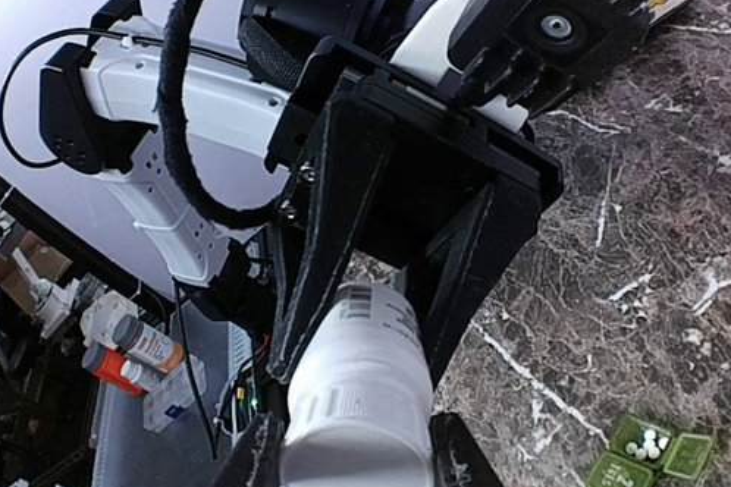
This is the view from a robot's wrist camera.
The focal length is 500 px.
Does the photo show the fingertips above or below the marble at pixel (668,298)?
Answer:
below
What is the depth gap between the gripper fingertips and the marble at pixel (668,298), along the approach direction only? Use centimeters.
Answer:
~19.2 cm
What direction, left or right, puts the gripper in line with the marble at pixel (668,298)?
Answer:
right
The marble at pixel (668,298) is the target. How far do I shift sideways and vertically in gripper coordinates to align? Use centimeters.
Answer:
23.8 cm right / 13.2 cm down
